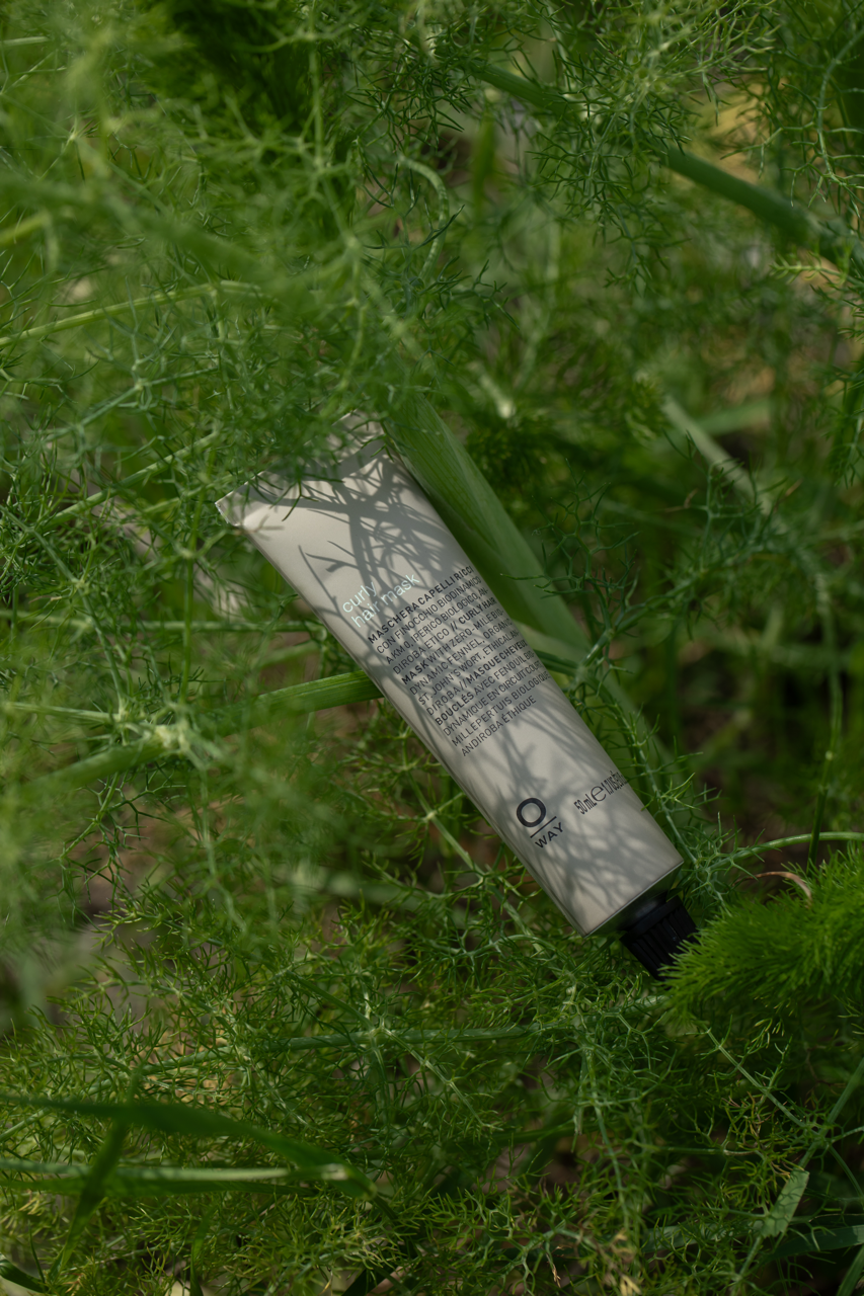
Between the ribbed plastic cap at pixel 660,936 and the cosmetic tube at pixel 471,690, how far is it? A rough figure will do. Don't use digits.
Eight centimetres.

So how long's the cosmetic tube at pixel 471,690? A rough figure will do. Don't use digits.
Fifteen centimetres.

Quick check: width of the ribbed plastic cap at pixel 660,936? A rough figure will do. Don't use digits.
Two centimetres.

